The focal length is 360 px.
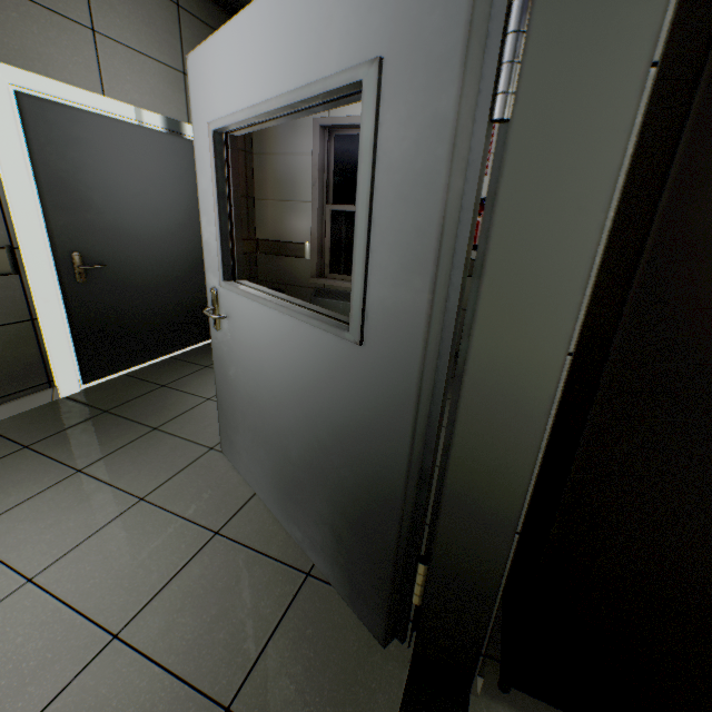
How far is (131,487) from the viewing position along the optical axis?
1950mm

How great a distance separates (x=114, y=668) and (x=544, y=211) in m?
1.83

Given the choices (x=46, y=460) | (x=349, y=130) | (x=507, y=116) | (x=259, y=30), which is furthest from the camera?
(x=349, y=130)

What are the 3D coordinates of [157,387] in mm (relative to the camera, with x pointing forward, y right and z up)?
(3051, -1702, -272)

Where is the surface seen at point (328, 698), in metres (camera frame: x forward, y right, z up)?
(1.15, -0.09, -1.10)

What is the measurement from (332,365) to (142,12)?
361cm

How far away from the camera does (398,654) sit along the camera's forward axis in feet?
4.18

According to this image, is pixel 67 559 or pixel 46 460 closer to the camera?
pixel 67 559

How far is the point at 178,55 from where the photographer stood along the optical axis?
3.18 meters

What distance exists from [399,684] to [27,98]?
146 inches

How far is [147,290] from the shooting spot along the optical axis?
130 inches

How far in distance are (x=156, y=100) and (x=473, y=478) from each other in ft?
12.7

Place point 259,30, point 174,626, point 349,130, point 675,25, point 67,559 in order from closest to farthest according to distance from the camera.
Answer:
point 675,25 → point 259,30 → point 174,626 → point 67,559 → point 349,130

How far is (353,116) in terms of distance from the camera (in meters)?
3.68

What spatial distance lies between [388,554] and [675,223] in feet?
3.62

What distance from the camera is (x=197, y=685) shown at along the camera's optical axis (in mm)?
1155

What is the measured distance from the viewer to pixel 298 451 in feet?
4.77

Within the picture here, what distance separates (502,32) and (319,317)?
798 millimetres

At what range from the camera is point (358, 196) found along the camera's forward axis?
2.98ft

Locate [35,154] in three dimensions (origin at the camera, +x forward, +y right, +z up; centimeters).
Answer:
(237, -214, 134)

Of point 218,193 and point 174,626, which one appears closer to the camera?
point 174,626

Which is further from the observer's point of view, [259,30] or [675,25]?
[259,30]

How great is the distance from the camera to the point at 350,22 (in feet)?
2.75
